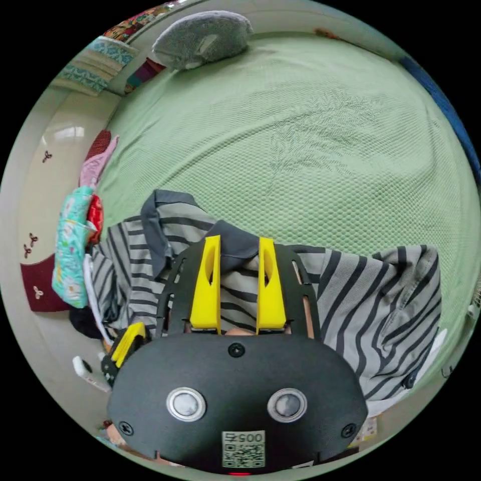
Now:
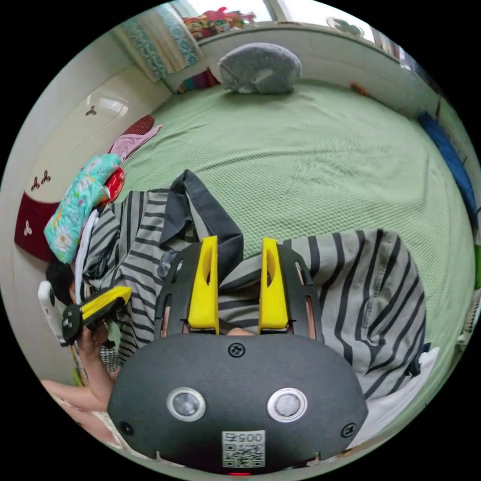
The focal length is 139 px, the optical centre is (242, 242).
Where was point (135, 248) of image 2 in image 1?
[135, 283]
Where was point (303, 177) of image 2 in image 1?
[287, 160]
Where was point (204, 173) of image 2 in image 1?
[169, 184]
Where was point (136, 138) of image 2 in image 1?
[99, 158]
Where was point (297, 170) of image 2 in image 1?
[277, 152]
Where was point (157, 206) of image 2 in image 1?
[137, 236]
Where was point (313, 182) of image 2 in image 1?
[301, 166]
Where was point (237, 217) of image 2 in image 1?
hidden
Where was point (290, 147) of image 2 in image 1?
[261, 119]
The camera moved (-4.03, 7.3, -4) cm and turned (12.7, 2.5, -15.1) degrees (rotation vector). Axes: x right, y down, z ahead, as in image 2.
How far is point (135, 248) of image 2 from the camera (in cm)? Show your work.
Match in image 1: (135, 283)
Lens distortion: too large to triangulate
Estimated depth: about 28.9 cm
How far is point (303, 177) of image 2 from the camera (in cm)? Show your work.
Match in image 1: (287, 160)
Lens distortion: too large to triangulate
Estimated depth: about 25.0 cm
